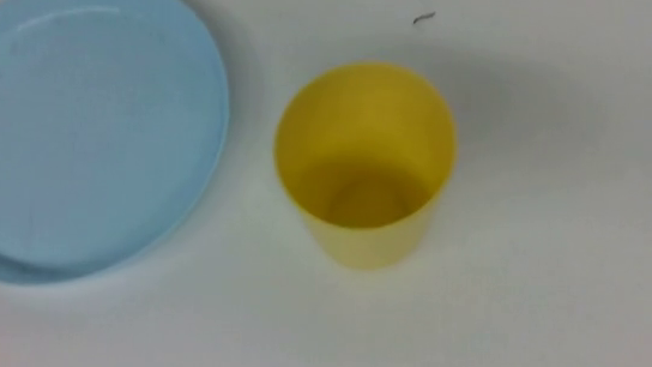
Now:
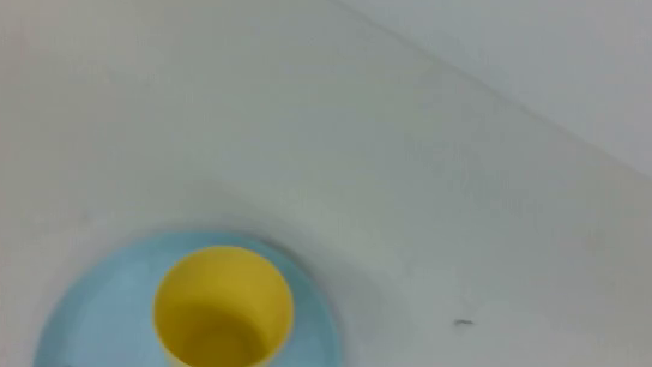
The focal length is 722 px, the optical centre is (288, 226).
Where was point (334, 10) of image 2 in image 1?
out of view
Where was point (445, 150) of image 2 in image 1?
out of view
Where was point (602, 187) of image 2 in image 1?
out of view
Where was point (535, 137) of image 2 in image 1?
out of view
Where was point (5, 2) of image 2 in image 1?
out of view
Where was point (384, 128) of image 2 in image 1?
out of view
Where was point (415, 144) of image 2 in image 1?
out of view
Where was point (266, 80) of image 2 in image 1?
out of view
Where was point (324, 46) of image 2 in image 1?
out of view
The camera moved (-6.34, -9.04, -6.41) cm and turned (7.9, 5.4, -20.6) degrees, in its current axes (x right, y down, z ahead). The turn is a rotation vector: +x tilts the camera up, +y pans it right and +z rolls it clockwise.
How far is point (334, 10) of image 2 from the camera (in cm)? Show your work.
In image 1: out of view, so can't triangulate
Estimated depth ≈ 63.0 cm
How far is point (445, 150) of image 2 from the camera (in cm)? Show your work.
In image 1: out of view, so can't triangulate
Estimated depth ≈ 57.3 cm
